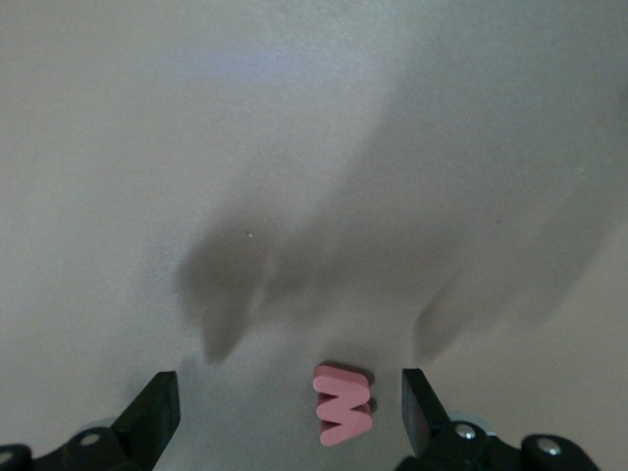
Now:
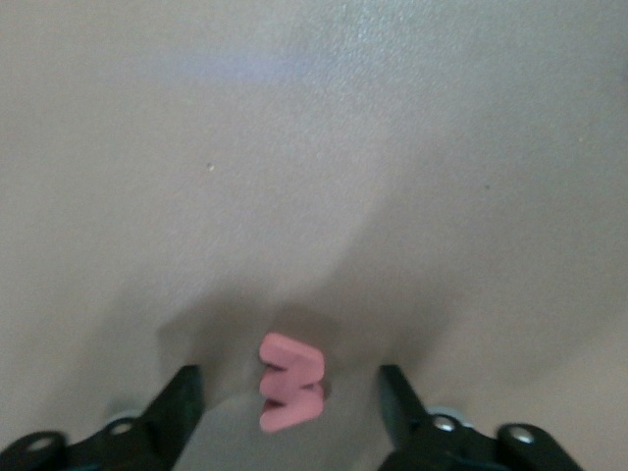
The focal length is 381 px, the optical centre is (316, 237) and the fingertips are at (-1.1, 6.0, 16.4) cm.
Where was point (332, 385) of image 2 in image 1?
[377, 402]
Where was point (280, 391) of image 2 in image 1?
[334, 414]
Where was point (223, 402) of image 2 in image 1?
[285, 424]
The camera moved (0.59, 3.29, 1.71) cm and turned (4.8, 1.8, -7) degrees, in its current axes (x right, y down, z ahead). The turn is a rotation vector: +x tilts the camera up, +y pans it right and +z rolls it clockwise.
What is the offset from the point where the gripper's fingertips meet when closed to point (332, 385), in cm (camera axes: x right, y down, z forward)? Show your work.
Same point in image 1: (377, 402)
Lens distortion: small
With the camera's turn undone = (377, 402) rotated by (-4.8, -1.8, 7) degrees = (344, 446)
Disparity in y = 446 - 385 = 61 px
Pixels from centre = 446 - 237 = 209 px
Depth = (focal length × move down - pixels from centre × move ahead) / disparity = (381 × 3.29 - 209 × 1.71) / 61 = (1253.49 - 357.39) / 61 = 896.1 / 61 = 14.7 cm
Right of the camera = (x - centre x) × depth / focal length = (332 - 316) × 14.7 / 381 = 0.6 cm
Down from the camera = (y - centre y) × depth / focal length = (385 - 237) × 14.7 / 381 = 5.7 cm
From the fingertips = (right, down, depth) - fingertips = (0.6, 5.7, 14.7) - (-1.1, 6.0, 16.4) = (1.7, -0.3, -1.7) cm
Between the fingers? yes
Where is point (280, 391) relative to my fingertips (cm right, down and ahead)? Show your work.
Same point in image 1: (334, 414)
Lens distortion: small
With the camera's turn undone = (334, 414) rotated by (-4.8, -1.8, 7) degrees = (298, 455)
Disparity in y = 455 - 391 = 64 px
Pixels from centre = 455 - 237 = 218 px
Depth = (focal length × move down - pixels from centre × move ahead) / disparity = (381 × 3.29 - 218 × 1.71) / 64 = (1253.49 - 372.78) / 64 = 880.71 / 64 = 13.8 cm
Right of the camera = (x - centre x) × depth / focal length = (280 - 316) × 13.8 / 381 = -1.3 cm
Down from the camera = (y - centre y) × depth / focal length = (391 - 237) × 13.8 / 381 = 5.6 cm
From the fingertips = (right, down, depth) - fingertips = (-1.3, 5.6, 13.8) - (-1.1, 6.0, 16.4) = (-0.2, -0.4, -2.6) cm
Between the fingers? maybe
